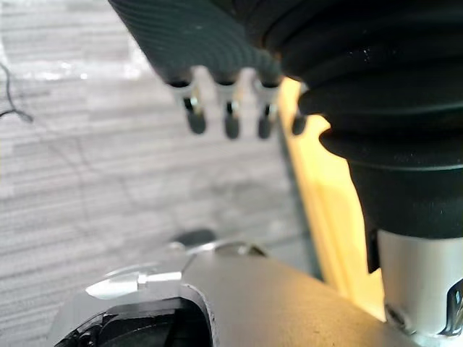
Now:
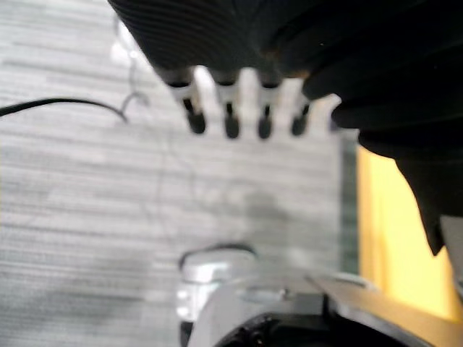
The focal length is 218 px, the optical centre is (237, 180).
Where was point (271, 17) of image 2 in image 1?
on the gripper
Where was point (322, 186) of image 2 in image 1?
[258, 150]
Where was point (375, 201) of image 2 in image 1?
[299, 148]
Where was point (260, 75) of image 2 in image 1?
on the gripper
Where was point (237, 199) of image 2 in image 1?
[178, 187]
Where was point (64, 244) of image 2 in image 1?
out of view
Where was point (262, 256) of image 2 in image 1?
[218, 234]
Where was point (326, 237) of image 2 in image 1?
[274, 196]
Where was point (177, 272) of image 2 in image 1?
hidden
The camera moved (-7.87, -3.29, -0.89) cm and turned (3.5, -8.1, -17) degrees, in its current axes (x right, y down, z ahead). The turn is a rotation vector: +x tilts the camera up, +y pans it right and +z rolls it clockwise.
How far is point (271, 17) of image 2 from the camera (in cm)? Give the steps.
Match in image 1: it moves with the camera, so can't triangulate
Depth by eye ≈ 6.1 cm
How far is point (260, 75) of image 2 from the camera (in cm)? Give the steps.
Match in image 1: it moves with the camera, so can't triangulate
Depth by eye ≈ 10.6 cm
